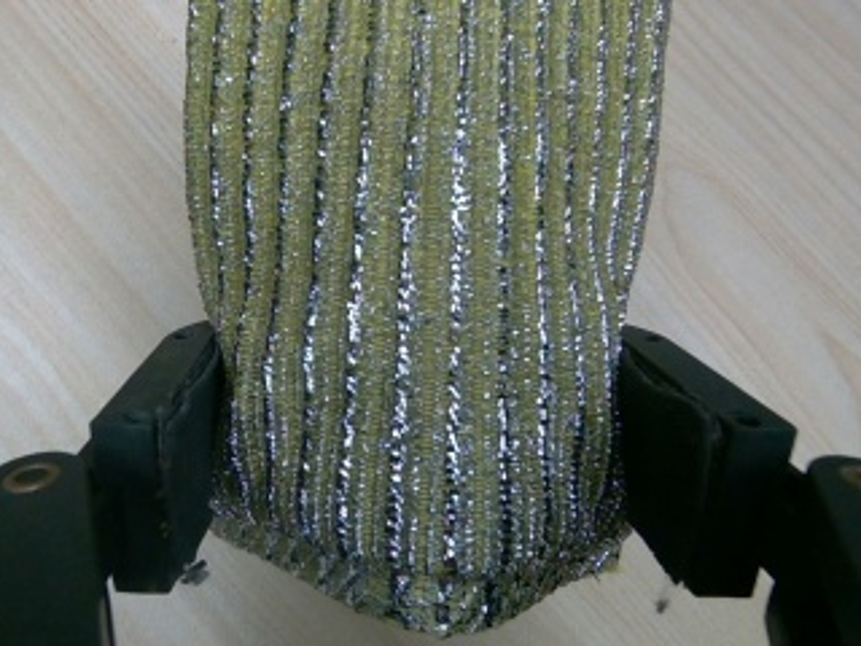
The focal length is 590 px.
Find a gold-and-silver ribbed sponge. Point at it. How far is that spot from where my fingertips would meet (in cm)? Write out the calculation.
Where the fingertips would meet: pixel (403, 356), depth ~ 11.2 cm
Gold-and-silver ribbed sponge: pixel (423, 135), depth ~ 7.0 cm
Forward = object depth - fingertip depth = 7.0 - 11.2 = -4.2 cm
Right of the fingertips ~ -0.1 cm
Down from the fingertips ~ -2.9 cm
Straight-line distance = sqrt(forward**2 + right**2 + down**2) = sqrt((-4.2)**2 + (-0.1)**2 + (-2.9)**2) = 5.1 cm
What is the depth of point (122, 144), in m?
0.168
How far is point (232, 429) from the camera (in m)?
0.082
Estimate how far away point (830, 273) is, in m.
0.185
